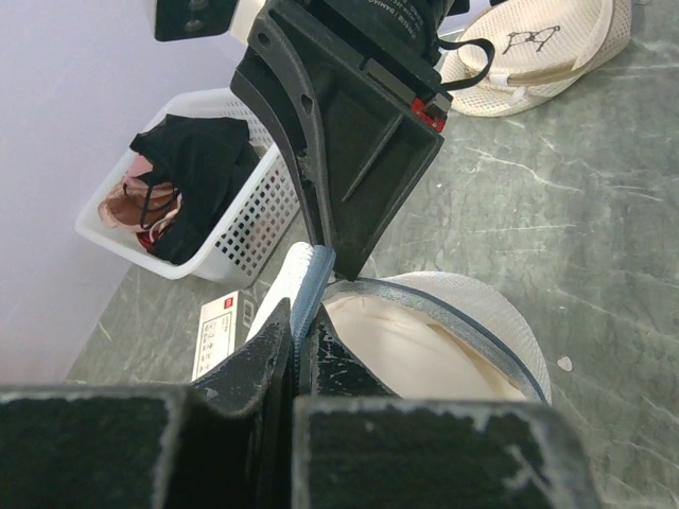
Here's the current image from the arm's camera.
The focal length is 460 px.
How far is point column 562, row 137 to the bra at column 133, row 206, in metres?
0.519
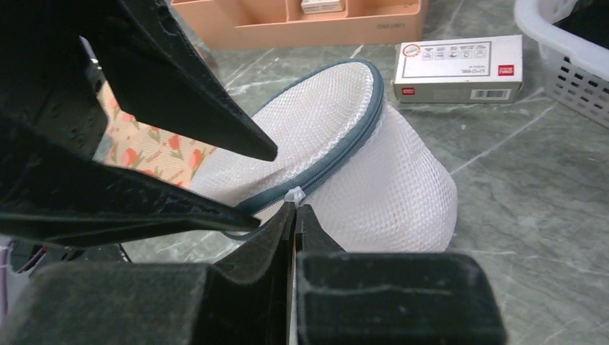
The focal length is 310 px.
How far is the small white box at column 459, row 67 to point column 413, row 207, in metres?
0.184
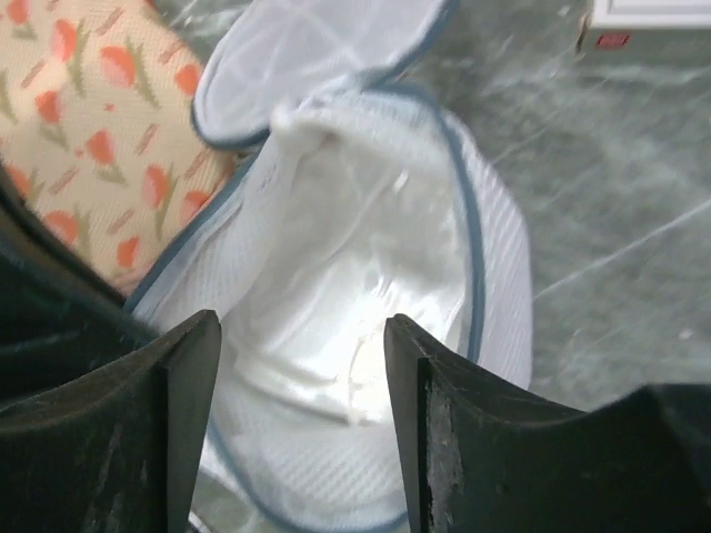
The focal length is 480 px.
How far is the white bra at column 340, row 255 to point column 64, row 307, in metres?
0.122
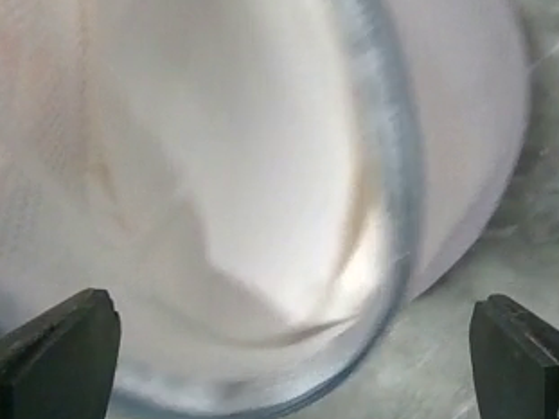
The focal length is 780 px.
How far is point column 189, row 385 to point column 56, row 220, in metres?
0.070
